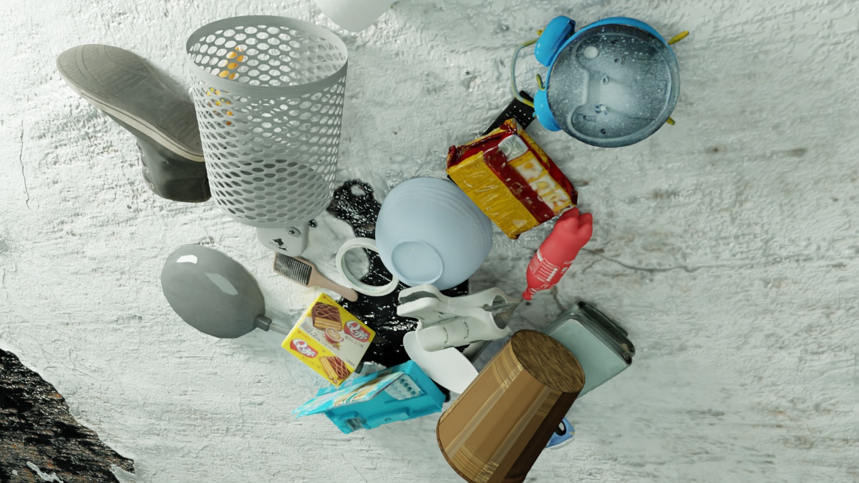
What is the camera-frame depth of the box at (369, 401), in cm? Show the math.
Opposite edges: (296, 418), (431, 379)
Actual size parallel to the image plane ≈ 22.0 cm
Size in pixels = √((431 − 296)² + (418 − 379)²) = 141 px
Focal length ≈ 620 px
Depth = focal length × actual size / size in pixels = 620 × 22.0 / 141 = 96.7 cm
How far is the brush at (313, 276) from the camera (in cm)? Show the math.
Opposite edges: (274, 257), (357, 298)
Actual size parallel to the image plane ≈ 13.4 cm
Size in pixels = √((357 − 274)² + (298 − 257)²) = 93 px
Depth = focal length × actual size / size in pixels = 620 × 13.4 / 93 = 89.3 cm
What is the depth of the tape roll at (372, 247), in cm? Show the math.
Opposite edges: (347, 240), (380, 296)
Actual size parallel to the image plane ≈ 9.0 cm
Size in pixels = √((380 − 347)² + (296 − 240)²) = 65 px
Depth = focal length × actual size / size in pixels = 620 × 9.0 / 65 = 85.8 cm
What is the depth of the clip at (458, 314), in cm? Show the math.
Opposite edges: (398, 298), (518, 302)
Actual size parallel to the image plane ≈ 14.9 cm
Size in pixels = √((518 − 398)² + (302 − 298)²) = 120 px
Depth = focal length × actual size / size in pixels = 620 × 14.9 / 120 = 77.0 cm
